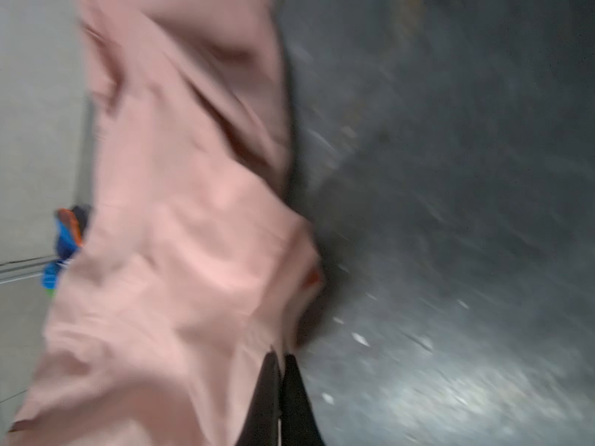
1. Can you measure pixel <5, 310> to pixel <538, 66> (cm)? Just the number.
97.4
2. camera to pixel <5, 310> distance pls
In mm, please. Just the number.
574
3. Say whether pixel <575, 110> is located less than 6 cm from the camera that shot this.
no
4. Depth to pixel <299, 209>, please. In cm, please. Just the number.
15.3
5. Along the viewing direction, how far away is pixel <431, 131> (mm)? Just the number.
107
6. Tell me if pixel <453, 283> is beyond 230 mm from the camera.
no
